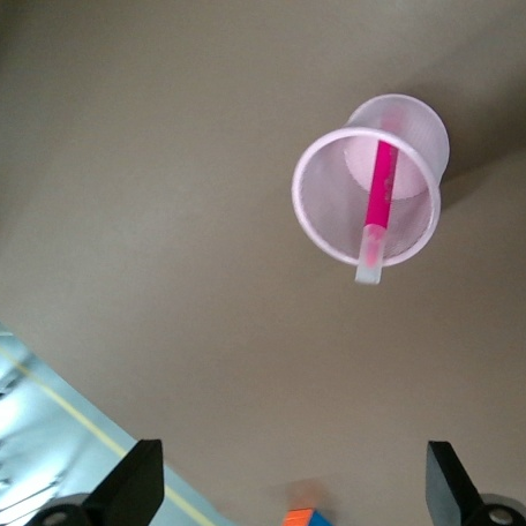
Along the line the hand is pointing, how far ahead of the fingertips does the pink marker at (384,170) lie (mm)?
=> 120 millimeters
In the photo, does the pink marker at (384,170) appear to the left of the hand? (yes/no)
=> no
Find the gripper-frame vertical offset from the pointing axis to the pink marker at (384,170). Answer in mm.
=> up 120 millimeters
